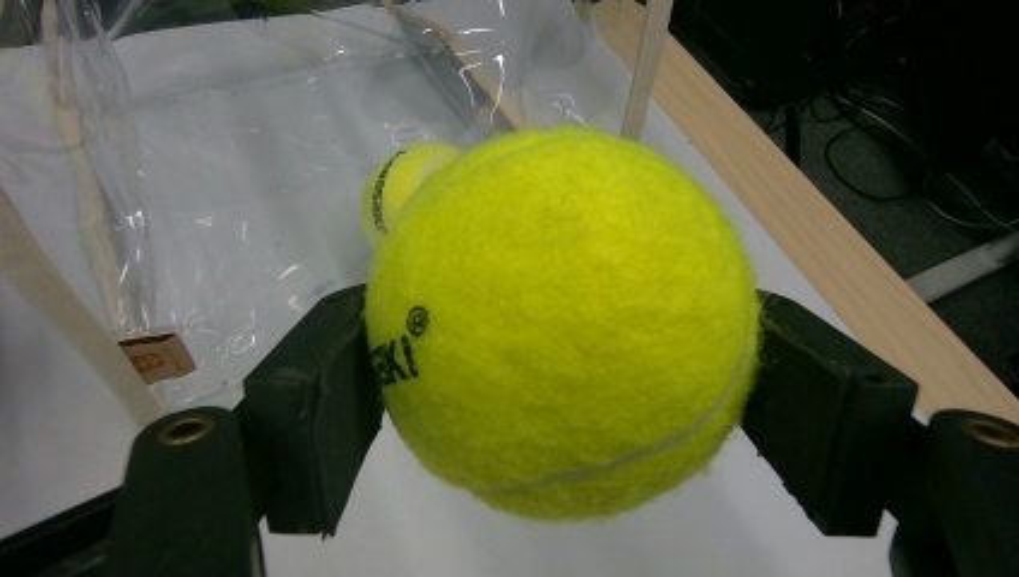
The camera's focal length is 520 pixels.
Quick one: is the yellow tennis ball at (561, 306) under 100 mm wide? yes
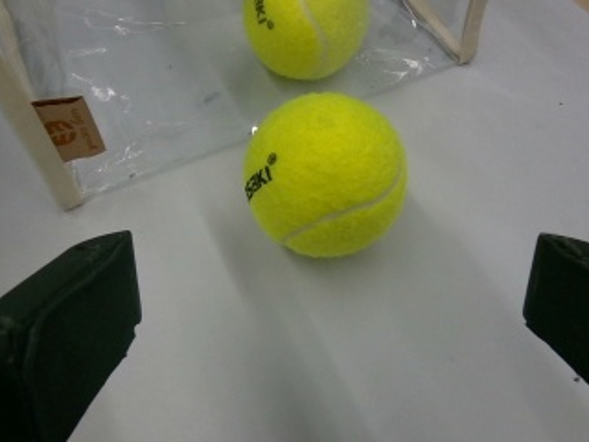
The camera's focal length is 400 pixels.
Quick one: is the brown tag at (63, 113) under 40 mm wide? yes
